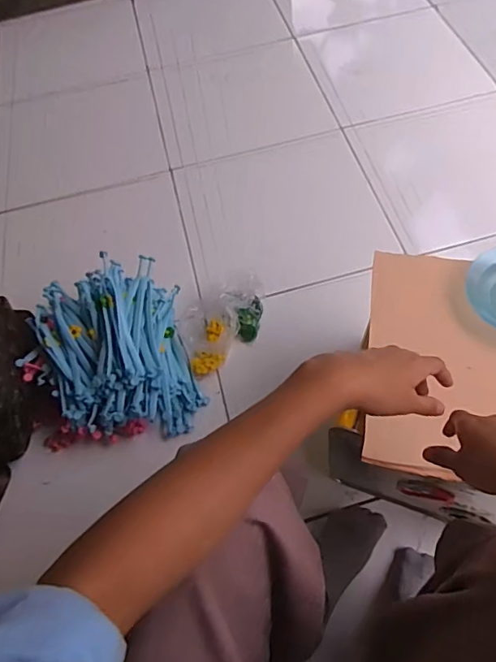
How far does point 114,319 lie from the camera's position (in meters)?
0.786

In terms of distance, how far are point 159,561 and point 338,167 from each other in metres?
0.939

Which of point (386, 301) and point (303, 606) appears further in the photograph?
point (386, 301)

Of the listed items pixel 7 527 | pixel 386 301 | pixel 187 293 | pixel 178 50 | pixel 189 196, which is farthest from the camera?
pixel 178 50

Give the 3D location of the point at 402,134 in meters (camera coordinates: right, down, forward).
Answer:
(0.340, -0.429, 1.097)

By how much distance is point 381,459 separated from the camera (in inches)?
20.59

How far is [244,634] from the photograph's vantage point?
0.391m

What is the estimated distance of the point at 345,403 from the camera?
0.351 metres

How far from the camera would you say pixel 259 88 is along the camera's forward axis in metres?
1.256

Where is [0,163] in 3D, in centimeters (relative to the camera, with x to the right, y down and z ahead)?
(-54.4, -37.1, 119.7)

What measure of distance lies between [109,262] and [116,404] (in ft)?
0.715

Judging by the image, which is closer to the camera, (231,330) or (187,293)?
(231,330)

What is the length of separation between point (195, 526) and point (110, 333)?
505mm

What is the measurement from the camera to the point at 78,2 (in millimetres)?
1504

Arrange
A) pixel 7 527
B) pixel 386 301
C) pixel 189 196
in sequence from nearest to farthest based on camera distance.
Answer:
pixel 386 301 → pixel 7 527 → pixel 189 196

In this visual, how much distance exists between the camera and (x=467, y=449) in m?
0.371

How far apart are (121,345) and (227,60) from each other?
0.901 meters

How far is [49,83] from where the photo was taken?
4.393 ft

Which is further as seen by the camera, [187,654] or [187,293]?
[187,293]

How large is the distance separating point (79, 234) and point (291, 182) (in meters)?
0.442

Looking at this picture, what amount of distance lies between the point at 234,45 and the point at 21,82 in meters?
0.543

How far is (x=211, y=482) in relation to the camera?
32.0cm

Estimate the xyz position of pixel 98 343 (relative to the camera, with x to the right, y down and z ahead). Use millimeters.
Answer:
(-217, 18, 786)
